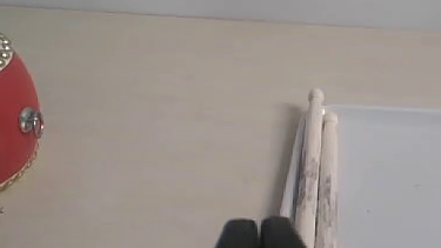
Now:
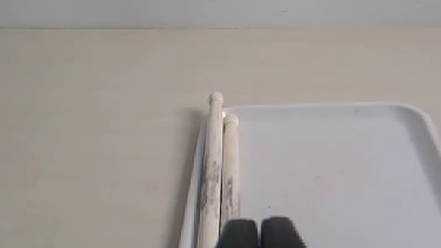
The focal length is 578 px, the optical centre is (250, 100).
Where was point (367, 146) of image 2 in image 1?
out of view
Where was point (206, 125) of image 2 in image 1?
[305, 121]
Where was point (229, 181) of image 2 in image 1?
[327, 180]
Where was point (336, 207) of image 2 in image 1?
[439, 219]
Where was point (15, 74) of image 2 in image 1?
[125, 57]
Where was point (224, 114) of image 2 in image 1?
[323, 112]
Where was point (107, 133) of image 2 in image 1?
[208, 121]
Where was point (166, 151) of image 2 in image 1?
[264, 143]
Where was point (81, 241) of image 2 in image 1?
[180, 223]
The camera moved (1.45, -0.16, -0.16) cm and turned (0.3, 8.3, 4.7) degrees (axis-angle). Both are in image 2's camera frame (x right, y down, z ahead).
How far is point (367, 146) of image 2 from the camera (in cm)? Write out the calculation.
In image 1: out of view, so can't triangulate
Depth ~ 46.6 cm
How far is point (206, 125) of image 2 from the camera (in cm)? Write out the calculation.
In image 1: (305, 121)
Lens distortion: small
Corrected for the turn = (305, 121) rotated by (-0.3, -8.3, -4.7) degrees = (223, 123)
Parallax in x = 223 - 206 = 17 px
Pixels from centre = 223 - 250 = -27 px
Depth = (focal length * move right - pixels from centre * move ahead) / parallax = (578 * 1.45 - (-27) * (-0.16)) / 17 = (838.1 - 4.32) / 17 = 833.78 / 17 = 49.0 cm
